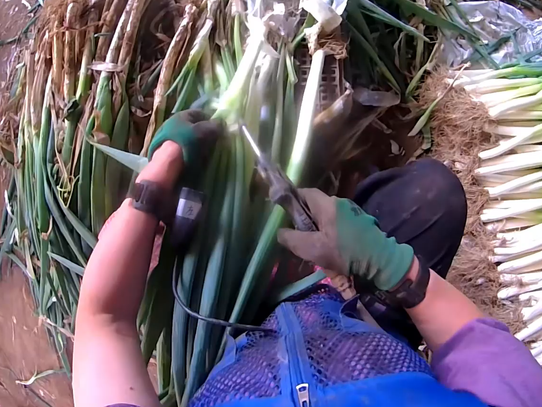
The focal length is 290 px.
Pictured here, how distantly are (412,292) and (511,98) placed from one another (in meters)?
0.783

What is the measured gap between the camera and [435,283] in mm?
299

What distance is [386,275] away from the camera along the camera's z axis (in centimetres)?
29.5

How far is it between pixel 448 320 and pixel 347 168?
587mm

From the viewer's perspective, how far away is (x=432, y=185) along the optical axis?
1.225 feet

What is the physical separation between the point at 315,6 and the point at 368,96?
0.343m

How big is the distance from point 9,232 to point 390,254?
1.513m

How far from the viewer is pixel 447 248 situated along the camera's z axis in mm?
375

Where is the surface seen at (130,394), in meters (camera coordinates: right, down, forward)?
(-0.117, 0.155, 0.183)

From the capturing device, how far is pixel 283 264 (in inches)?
20.10

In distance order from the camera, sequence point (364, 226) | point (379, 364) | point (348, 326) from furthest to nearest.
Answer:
point (364, 226) > point (348, 326) > point (379, 364)

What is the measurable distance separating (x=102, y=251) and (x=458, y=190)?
0.480 m

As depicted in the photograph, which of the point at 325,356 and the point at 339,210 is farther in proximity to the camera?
the point at 339,210

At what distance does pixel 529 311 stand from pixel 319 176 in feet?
2.217

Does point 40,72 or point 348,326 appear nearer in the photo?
point 348,326

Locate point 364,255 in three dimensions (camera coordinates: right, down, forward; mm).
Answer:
(101, 56, 301)

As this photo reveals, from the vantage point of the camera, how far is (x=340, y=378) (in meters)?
0.213

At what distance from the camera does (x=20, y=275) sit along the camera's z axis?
96.0cm

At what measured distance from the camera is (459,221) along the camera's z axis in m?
0.382

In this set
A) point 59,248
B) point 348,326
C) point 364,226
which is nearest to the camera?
point 348,326

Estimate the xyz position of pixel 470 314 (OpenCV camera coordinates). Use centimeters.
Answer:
(25.6, 14.0, 29.2)

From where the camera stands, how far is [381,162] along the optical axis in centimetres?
85.2

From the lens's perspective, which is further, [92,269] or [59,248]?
[59,248]
